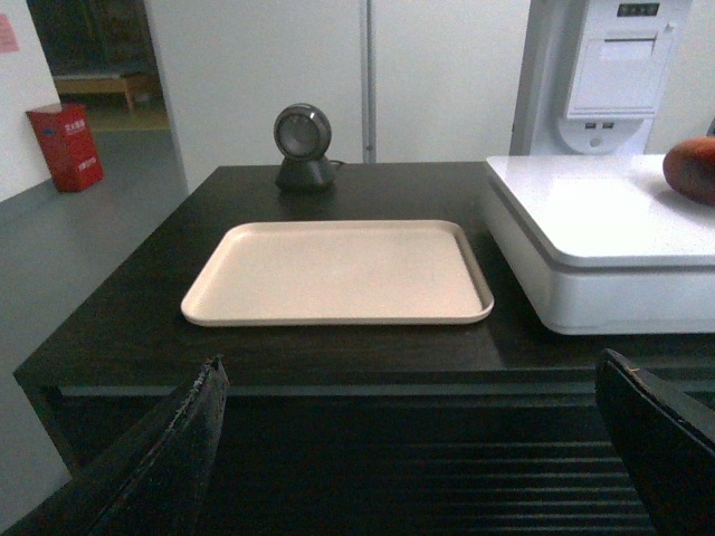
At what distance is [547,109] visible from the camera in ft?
2.07

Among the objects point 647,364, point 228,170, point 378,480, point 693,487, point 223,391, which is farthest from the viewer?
point 228,170

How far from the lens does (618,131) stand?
0.63 m

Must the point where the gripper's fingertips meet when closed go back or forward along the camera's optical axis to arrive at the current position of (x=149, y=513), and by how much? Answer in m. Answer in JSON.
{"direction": "back", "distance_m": 0.029}

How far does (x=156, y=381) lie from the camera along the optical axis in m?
0.37

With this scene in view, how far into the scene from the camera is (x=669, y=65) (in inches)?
22.72

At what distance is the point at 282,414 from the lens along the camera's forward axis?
373 mm

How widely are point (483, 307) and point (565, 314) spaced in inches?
3.36

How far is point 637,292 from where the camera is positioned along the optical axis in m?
0.35

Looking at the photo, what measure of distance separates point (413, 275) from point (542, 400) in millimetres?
189

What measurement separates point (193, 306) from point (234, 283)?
0.185 ft

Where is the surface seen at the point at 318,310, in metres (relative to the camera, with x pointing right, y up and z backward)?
(-0.049, -0.032, -0.439)

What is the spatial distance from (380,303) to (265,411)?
150mm

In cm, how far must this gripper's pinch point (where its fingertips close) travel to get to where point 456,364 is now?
28.1

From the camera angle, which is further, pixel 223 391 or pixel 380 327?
pixel 380 327

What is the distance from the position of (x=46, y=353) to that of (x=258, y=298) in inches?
7.51

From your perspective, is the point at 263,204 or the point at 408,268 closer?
the point at 408,268

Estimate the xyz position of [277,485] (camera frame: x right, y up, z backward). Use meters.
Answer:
(-0.083, -0.189, -0.405)

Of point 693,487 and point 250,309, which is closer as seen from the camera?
point 693,487

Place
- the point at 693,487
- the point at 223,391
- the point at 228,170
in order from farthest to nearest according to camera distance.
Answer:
1. the point at 228,170
2. the point at 223,391
3. the point at 693,487

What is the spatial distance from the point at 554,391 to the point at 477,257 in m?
0.20

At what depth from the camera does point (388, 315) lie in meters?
0.43

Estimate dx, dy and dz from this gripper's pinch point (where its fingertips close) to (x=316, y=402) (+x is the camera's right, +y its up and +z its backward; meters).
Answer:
(-0.052, -0.081, -0.271)

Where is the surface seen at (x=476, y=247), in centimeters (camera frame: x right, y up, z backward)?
(13.2, 3.8, -54.9)

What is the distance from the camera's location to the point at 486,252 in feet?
1.76

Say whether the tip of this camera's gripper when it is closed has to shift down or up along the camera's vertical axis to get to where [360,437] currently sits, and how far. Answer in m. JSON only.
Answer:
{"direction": "down", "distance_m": 0.113}

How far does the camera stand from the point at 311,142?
2.354 feet
